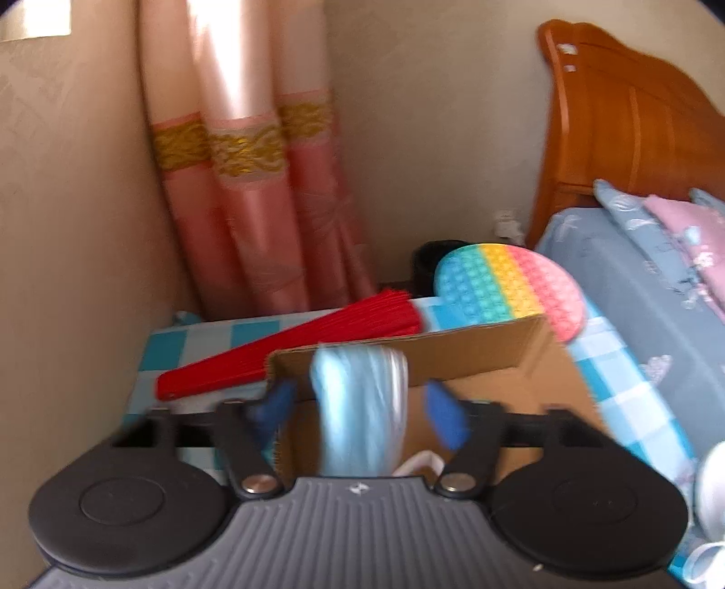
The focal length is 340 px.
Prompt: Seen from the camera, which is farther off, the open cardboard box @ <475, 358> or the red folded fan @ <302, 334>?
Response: the red folded fan

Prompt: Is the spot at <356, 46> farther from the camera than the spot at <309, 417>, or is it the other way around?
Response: the spot at <356, 46>

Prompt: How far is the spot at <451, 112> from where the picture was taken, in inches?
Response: 33.7 in

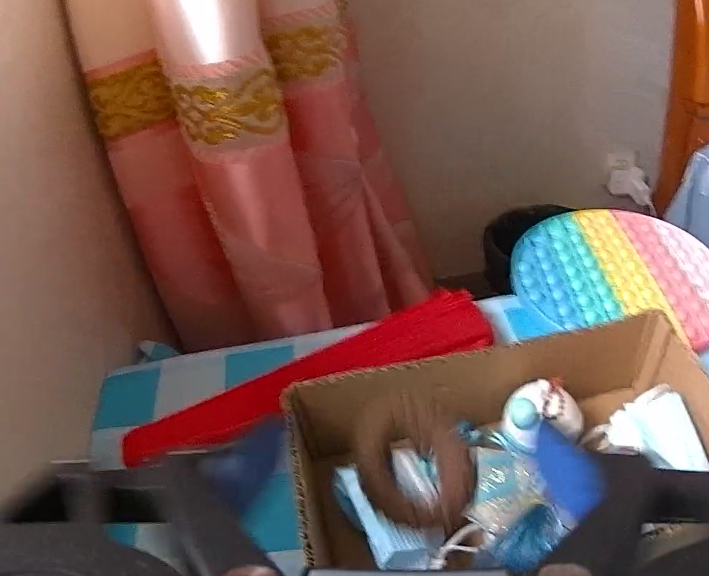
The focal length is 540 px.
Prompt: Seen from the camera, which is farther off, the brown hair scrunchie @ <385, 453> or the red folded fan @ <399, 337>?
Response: the red folded fan

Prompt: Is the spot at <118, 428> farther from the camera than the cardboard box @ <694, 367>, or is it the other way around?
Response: the spot at <118, 428>

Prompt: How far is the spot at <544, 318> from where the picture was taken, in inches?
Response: 15.3 in

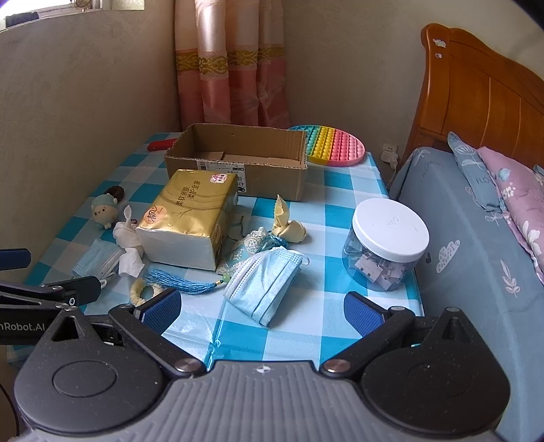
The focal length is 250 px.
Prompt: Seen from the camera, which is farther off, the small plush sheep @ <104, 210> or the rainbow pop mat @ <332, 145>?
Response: the rainbow pop mat

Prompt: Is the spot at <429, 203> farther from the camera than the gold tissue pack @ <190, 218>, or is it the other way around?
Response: the spot at <429, 203>

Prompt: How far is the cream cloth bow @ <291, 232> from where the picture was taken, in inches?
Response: 12.9 in

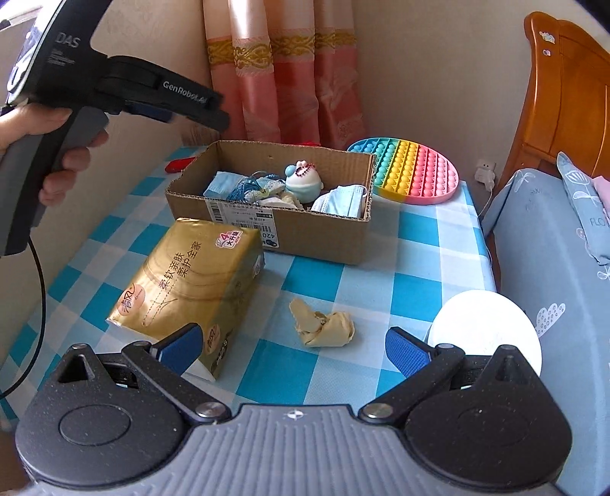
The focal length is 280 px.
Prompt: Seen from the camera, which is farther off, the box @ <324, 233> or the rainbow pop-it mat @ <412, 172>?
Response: the rainbow pop-it mat

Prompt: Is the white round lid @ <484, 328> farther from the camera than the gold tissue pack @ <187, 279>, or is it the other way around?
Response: the gold tissue pack

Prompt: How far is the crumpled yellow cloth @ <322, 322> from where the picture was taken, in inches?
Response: 9.0 in

